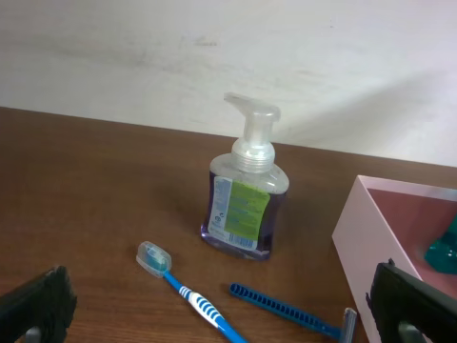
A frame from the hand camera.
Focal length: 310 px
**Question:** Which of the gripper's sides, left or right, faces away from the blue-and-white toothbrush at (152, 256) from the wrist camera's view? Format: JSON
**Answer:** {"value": "right"}

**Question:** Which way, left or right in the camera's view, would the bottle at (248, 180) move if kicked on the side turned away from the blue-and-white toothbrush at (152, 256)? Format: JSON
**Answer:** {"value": "left"}

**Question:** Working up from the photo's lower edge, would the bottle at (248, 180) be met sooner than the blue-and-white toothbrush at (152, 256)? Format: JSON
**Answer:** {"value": "no"}

